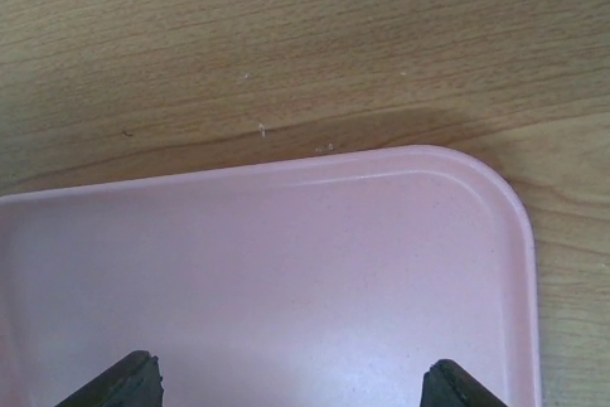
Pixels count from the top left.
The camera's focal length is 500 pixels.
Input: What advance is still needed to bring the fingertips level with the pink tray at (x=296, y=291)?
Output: 81 mm
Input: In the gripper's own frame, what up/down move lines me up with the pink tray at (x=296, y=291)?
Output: 35 mm down
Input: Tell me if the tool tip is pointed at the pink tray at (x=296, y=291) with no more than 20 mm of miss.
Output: no
